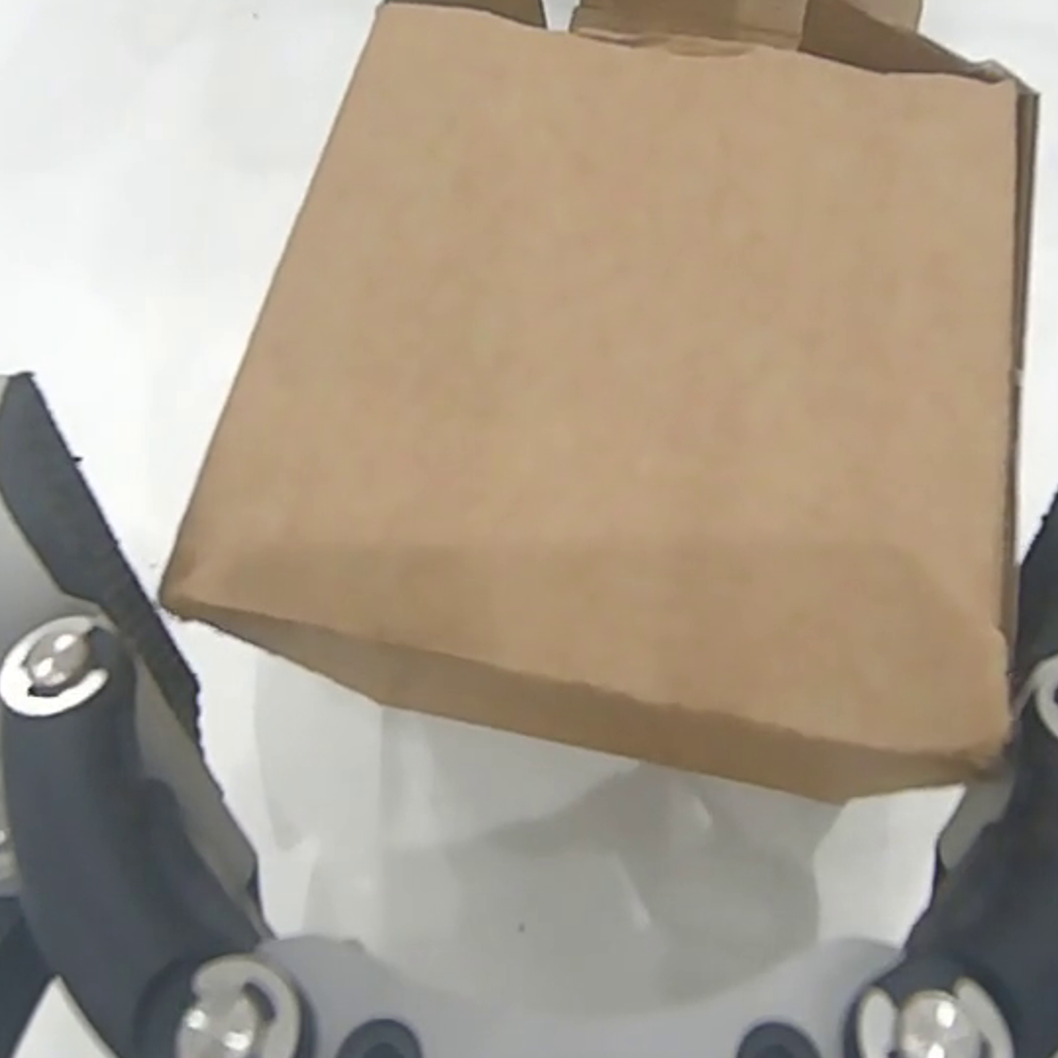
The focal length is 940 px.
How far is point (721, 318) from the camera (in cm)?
9.7
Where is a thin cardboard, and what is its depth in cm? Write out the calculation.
Pixel: (617, 423)
Edge pixels: (282, 256), (1015, 414)
Apparent size = sqrt((1015 - 282)^2 + (414 - 256)^2) = 750 px
True size: about 7.9 cm
Depth = focal length * true size / apparent size = 940 * 7.9 / 750 = 9.9 cm
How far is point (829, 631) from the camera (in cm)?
8.3
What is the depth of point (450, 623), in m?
0.09
